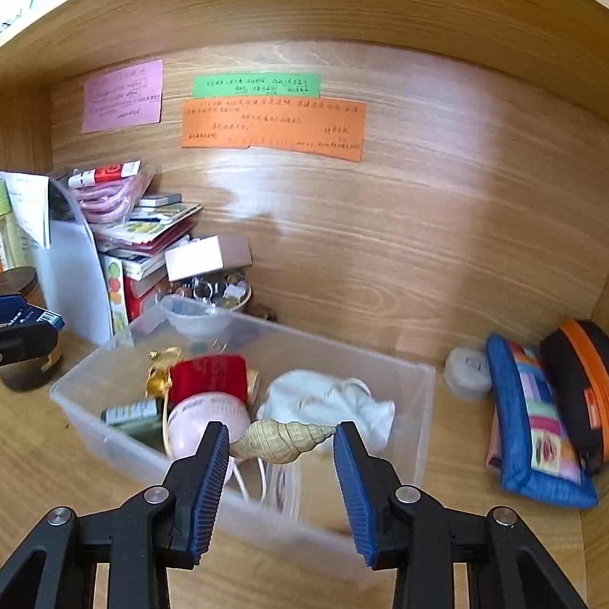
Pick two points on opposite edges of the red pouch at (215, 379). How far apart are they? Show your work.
Real span ≈ 6.6 cm
Endpoints: (170, 380), (246, 379)
Span in pixels = √((246 − 170)² + (380 − 379)²) = 76 px
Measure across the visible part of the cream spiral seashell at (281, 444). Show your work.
Real span ≈ 1.6 cm
Endpoints: (279, 464), (284, 423)
Span in pixels = √((284 − 279)² + (464 − 423)²) = 41 px
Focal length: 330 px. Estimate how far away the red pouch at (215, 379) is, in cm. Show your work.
Distance from the camera = focal length × real span / span in pixels = 330 × 6.6 / 76 = 28.7 cm
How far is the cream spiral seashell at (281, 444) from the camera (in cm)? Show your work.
Distance from the camera = focal length × real span / span in pixels = 330 × 1.6 / 41 = 12.9 cm
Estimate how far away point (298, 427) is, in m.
0.122
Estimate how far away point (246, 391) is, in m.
0.283
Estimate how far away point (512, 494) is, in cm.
23.3
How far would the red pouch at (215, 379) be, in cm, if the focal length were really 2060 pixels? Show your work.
Distance from the camera = focal length × real span / span in pixels = 2060 × 6.6 / 76 = 178.9 cm
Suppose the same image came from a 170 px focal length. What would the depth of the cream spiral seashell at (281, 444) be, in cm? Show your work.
Distance from the camera = focal length × real span / span in pixels = 170 × 1.6 / 41 = 6.6 cm
